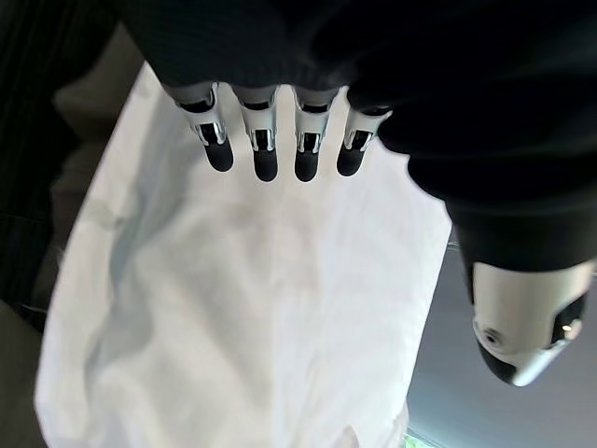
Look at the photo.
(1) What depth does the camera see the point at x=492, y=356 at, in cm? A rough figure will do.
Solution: 11 centimetres
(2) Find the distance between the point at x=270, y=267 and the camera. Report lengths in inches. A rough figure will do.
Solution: 10 inches
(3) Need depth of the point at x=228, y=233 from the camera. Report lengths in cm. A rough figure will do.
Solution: 23 centimetres
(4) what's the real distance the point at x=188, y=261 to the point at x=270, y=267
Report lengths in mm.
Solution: 66 millimetres
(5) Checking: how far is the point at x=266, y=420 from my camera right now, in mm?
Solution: 261 millimetres
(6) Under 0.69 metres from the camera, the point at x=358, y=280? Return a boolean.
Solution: True
